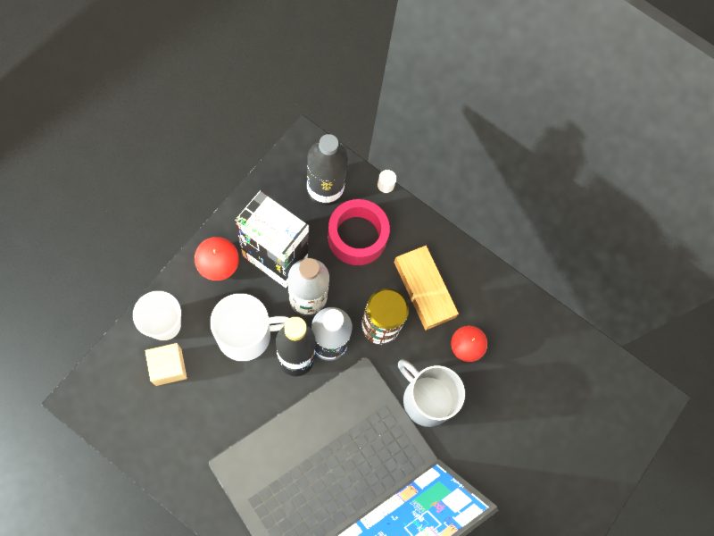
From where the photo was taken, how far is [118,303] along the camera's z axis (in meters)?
2.12

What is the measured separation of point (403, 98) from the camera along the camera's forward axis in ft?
6.00

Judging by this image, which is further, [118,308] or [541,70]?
[118,308]

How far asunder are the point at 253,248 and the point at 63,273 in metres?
1.08

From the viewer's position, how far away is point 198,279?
1.34 m

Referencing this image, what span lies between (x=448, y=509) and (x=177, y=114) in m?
1.56

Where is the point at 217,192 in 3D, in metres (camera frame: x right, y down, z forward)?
(-0.397, -0.214, 2.237)

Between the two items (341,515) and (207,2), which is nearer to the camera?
(341,515)

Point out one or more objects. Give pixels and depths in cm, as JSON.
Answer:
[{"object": "laptop", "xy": [346, 469], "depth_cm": 125.4}, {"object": "cup", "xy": [158, 315], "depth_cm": 131.6}]

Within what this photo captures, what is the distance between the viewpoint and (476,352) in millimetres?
1287

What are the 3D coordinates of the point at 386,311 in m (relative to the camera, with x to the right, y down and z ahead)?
(0.046, 0.067, 1.223)

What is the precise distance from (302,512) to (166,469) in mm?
226

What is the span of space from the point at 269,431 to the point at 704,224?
0.89 metres

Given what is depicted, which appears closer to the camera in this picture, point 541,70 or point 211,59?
point 541,70

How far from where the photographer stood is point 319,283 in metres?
1.21

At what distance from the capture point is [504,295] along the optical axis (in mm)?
1372

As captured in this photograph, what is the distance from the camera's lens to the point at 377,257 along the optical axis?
137.6cm

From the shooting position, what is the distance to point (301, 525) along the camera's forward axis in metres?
1.22
